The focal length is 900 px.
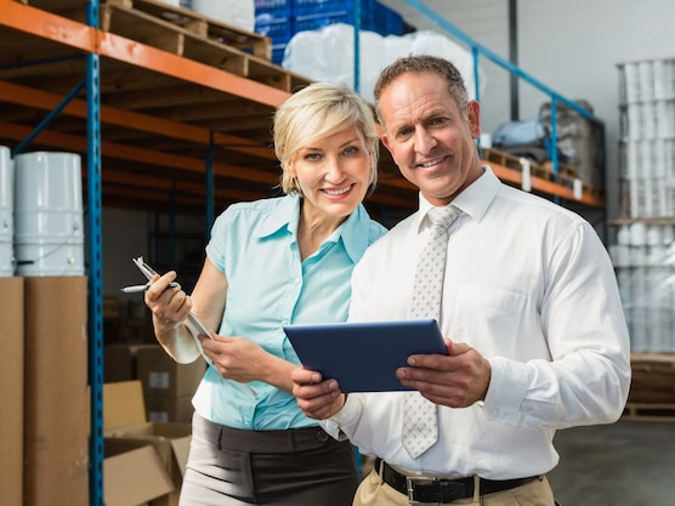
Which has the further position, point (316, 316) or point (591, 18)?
point (591, 18)

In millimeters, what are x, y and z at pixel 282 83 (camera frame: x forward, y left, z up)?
(5647, 348, 1070)

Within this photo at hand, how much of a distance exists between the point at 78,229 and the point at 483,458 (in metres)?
2.27

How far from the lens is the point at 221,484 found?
2436 mm

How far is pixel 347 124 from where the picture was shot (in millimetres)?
2354

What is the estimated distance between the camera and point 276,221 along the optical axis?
2550mm

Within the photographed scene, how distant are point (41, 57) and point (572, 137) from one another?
10.9 m

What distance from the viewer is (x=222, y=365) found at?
2.30 metres

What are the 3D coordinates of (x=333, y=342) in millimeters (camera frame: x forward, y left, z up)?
(1802, 9, -180)

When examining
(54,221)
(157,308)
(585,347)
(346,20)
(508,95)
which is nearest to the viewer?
(585,347)

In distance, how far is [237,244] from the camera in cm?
258

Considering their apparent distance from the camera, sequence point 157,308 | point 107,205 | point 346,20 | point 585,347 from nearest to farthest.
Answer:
point 585,347, point 157,308, point 346,20, point 107,205

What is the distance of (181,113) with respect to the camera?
20.7ft

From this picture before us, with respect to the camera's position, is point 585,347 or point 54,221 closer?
point 585,347

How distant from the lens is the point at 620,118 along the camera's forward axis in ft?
45.9

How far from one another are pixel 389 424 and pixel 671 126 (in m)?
12.5

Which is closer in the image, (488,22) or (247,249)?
(247,249)

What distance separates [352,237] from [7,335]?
156cm

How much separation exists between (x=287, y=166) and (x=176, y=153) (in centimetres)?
659

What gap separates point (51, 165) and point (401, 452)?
86.0 inches

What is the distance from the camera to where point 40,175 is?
3.59m

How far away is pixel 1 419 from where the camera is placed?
10.8ft

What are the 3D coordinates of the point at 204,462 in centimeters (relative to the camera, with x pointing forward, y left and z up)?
(247, 37, -58)
